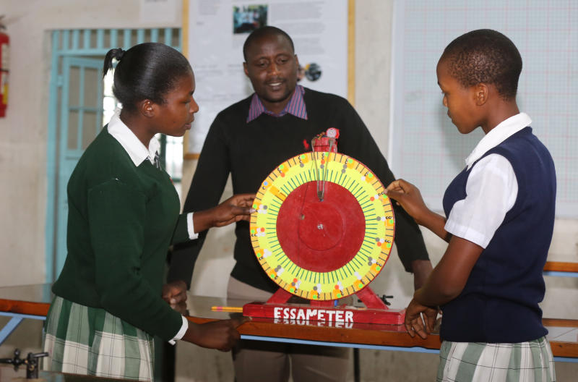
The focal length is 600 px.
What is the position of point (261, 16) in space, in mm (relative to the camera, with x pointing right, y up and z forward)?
(-162, 1041, 3578)

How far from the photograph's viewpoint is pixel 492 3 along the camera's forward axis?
3.23 m

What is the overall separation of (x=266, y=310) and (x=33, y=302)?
31.6 inches

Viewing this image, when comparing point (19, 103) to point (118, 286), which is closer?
point (118, 286)

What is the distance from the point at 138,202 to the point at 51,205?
3534 mm

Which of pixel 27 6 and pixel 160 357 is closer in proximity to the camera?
pixel 160 357

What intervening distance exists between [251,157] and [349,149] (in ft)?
1.20

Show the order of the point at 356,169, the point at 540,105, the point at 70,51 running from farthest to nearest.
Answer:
the point at 70,51 > the point at 540,105 > the point at 356,169

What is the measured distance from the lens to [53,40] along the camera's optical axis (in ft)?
14.8

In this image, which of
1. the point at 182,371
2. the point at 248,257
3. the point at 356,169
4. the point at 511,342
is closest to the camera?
the point at 511,342

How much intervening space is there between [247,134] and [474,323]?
3.76ft

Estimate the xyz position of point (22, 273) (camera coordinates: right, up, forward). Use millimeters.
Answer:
(-2024, -629, 4559)

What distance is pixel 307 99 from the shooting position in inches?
89.0

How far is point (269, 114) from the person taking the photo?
2256 millimetres

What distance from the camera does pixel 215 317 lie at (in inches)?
74.2

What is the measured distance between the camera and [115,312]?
1.48 metres

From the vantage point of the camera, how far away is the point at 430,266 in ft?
6.57

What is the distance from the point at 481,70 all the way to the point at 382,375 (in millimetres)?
2539

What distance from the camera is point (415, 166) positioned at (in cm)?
336

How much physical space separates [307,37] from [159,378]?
2218 millimetres

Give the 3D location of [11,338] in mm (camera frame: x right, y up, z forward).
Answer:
(-2010, -1064, 4340)

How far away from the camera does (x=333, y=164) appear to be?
5.97ft

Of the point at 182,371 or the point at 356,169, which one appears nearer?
the point at 356,169
